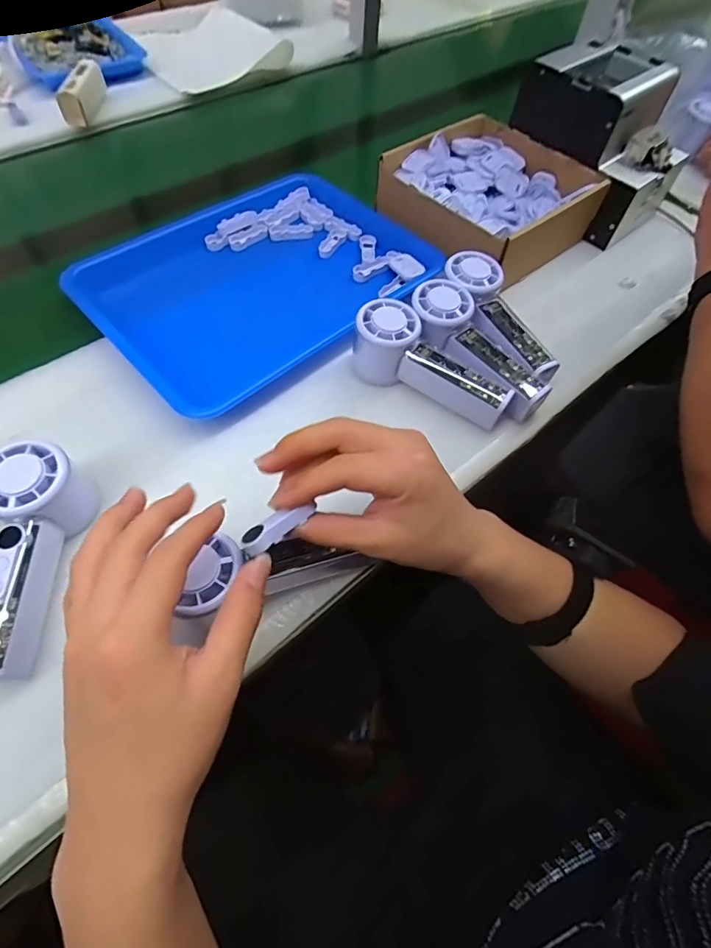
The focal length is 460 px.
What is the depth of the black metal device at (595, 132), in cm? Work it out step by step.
Edge pixels: (598, 42), (598, 248)
Physical span ≈ 25.9 cm
Span in the image = 248 − 42 = 206 px
Depth = focal length × physical span ÷ span in the image = 460 × 25.9 ÷ 206 = 57.8 cm
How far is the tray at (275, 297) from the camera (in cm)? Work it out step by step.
Edge pixels: (60, 287), (444, 261)
Physical span ≈ 42.1 cm
Span in the image = √((444 − 60)² + (287 − 261)²) = 385 px
Depth = focal length × physical span ÷ span in the image = 460 × 42.1 ÷ 385 = 50.3 cm
